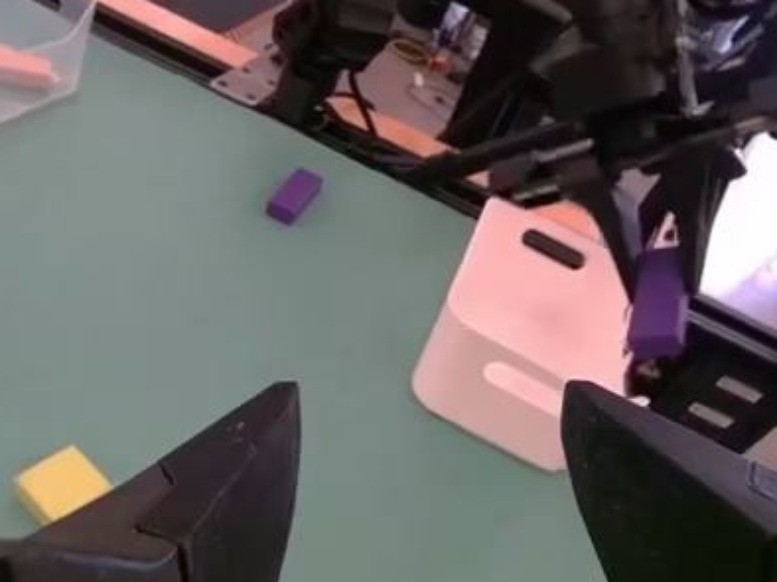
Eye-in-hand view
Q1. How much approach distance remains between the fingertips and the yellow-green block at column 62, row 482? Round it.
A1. 0.15 meters.

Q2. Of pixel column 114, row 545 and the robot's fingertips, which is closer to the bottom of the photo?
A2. Pixel column 114, row 545.

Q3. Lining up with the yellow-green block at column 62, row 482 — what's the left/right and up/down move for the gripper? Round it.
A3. 0.15 meters left, 0.12 meters down.

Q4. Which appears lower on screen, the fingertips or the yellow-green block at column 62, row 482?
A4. The yellow-green block at column 62, row 482.

